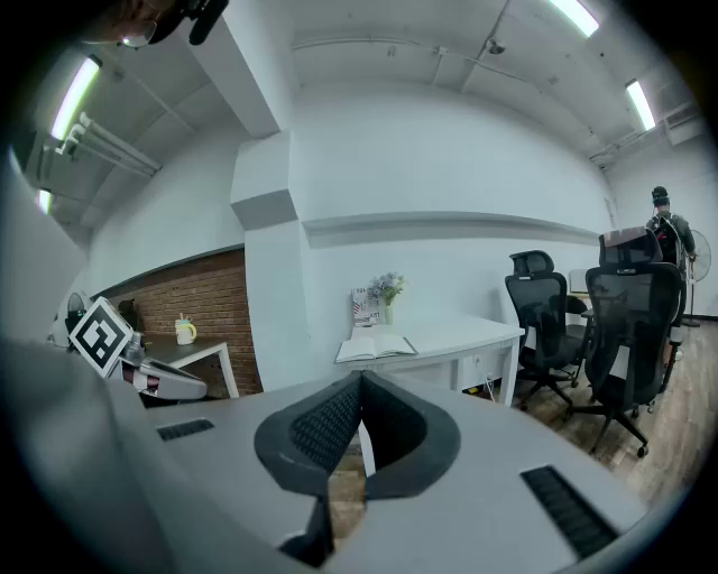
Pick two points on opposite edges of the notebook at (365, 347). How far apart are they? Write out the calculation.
Real size ~ 30.0 cm
Endpoints: (339, 350), (409, 343)
Size in pixels = sqrt((409 - 339)**2 + (350 - 343)**2) = 70 px
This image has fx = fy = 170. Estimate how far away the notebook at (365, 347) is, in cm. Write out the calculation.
Depth = focal length * real size / size in pixels = 170 * 30.0 / 70 = 72.9 cm
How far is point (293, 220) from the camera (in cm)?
98.5
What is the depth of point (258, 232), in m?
0.98
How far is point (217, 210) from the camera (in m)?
1.03
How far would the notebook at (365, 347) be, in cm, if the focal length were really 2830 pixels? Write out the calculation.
Depth = focal length * real size / size in pixels = 2830 * 30.0 / 70 = 1212.9 cm
